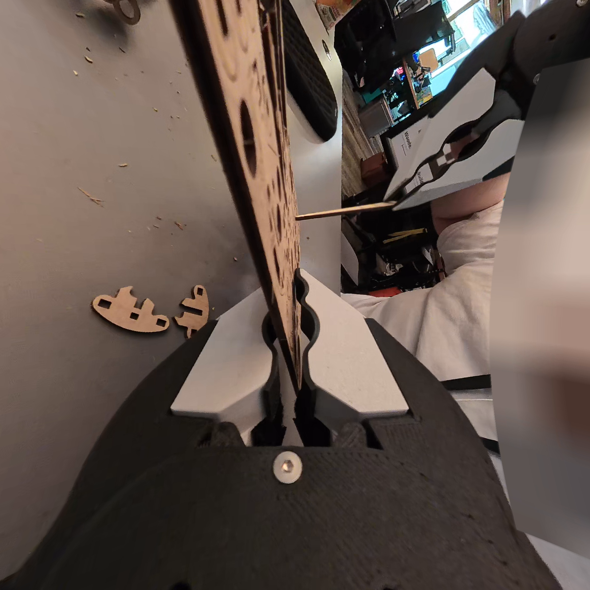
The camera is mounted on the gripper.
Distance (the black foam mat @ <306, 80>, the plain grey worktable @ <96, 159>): 29.4 centimeters.
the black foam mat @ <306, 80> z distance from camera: 30.3 centimeters.
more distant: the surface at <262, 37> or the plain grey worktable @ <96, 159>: The plain grey worktable @ <96, 159>.
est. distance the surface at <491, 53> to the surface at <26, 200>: 28.2 centimeters.
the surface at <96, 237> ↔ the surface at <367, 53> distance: 248.6 centimeters.
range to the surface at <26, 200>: 9.3 centimeters.
